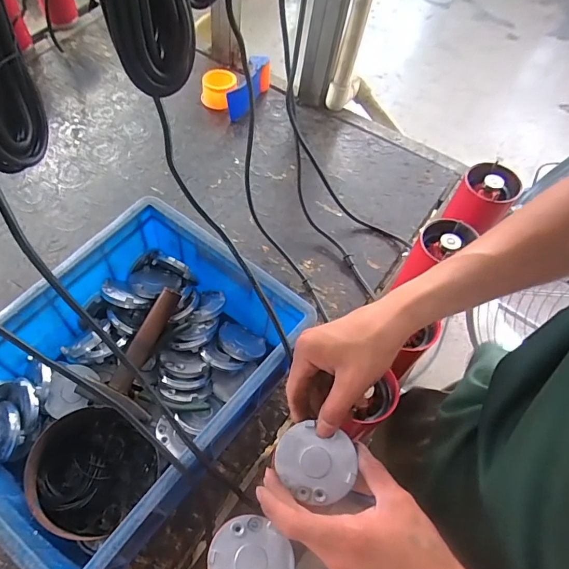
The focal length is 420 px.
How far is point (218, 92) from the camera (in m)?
0.846
